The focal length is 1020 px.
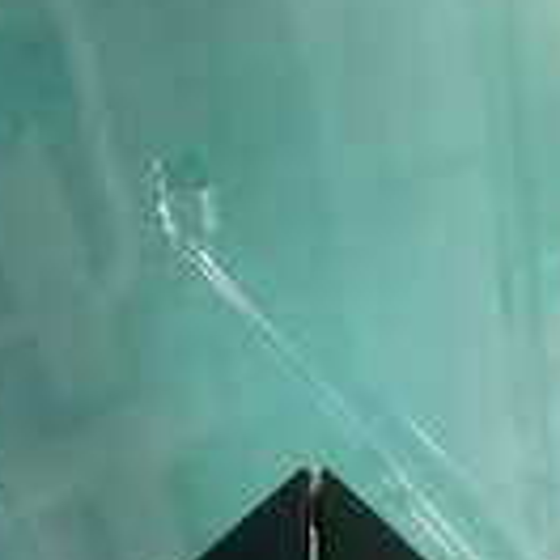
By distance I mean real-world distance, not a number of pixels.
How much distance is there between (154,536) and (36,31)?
0.170 m

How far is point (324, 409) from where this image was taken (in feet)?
1.146

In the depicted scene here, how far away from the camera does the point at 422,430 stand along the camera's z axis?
1.212 ft

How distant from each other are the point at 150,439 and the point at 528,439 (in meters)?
0.153

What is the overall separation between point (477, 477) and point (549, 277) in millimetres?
84

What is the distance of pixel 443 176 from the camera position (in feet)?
1.086

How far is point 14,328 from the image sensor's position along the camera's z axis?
0.297 meters

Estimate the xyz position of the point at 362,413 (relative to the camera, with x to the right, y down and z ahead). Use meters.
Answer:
(0.029, 0.047, 0.356)

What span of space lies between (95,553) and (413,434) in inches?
4.71

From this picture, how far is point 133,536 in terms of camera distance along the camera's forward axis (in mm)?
341

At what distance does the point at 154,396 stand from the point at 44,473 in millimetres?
42

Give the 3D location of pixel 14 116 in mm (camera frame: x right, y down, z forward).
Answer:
(-70, -43, 275)

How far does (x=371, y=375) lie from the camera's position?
35.1cm

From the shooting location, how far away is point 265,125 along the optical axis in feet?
0.992

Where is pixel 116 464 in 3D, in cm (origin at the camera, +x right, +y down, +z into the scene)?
(-5.3, 5.9, 32.7)

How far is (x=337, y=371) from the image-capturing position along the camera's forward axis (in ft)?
1.132

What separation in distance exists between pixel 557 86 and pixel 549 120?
0.011m

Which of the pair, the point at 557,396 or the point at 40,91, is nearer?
the point at 40,91

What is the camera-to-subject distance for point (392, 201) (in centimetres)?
32.8
